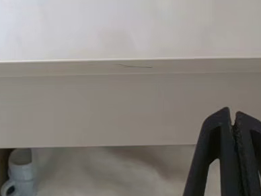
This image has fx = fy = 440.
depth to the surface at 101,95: 0.39 metres
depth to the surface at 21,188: 0.76 metres
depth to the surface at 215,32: 0.39 metres
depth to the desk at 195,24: 0.40 metres
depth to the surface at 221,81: 0.37 metres
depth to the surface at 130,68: 0.37 metres
